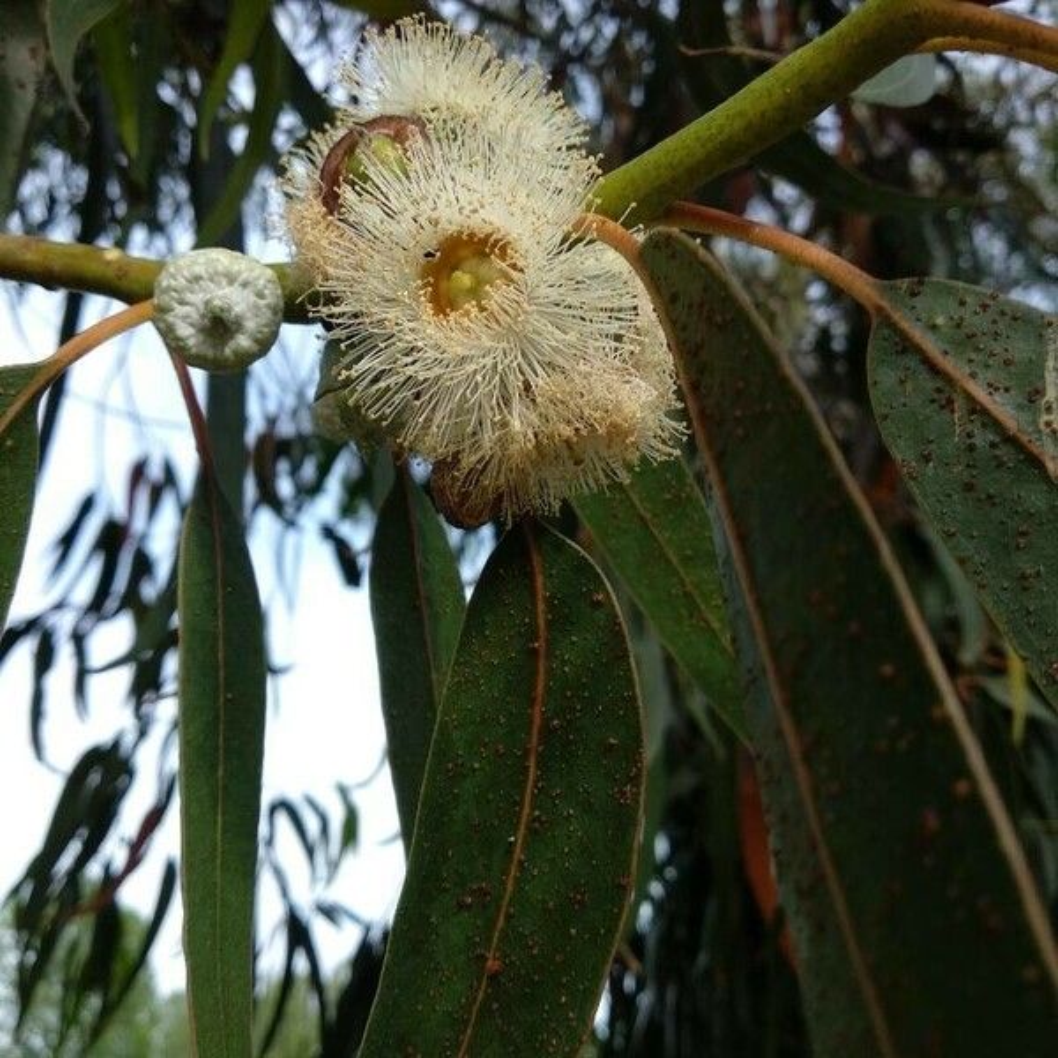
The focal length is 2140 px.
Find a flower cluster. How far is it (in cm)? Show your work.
Pixel: (476, 277)
Edges: (374, 34), (568, 492)
Size in the image = √((568 - 374)² + (492 - 34)²) = 497 px
True size ≈ 6.2 cm
Distance from the camera = focal length × true size / size in the image = 2140 × 6.2 / 497 = 26.7 cm
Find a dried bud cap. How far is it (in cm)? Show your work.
Pixel: (217, 309)
Edges: (154, 290), (277, 328)
Size in the image = √((277 - 154)² + (328 - 290)²) = 129 px
True size ≈ 1.6 cm
Distance from the camera = focal length × true size / size in the image = 2140 × 1.6 / 129 = 26.5 cm
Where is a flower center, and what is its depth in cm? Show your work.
Pixel: (466, 270)
Edges: (427, 297), (506, 244)
Size in the image = √((506 - 427)² + (297 - 244)²) = 95 px
True size ≈ 1.2 cm
Distance from the camera = focal length × true size / size in the image = 2140 × 1.2 / 95 = 27.0 cm
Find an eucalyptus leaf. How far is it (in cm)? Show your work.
Pixel: (413, 632)
Edges: (406, 847), (409, 476)
Size in the image = √((409 - 406)² + (847 - 476)²) = 371 px
True size ≈ 5.3 cm
Distance from the camera = focal length × true size / size in the image = 2140 × 5.3 / 371 = 30.6 cm
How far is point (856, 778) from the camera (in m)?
0.197
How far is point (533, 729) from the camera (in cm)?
26.5
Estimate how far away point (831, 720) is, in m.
0.200
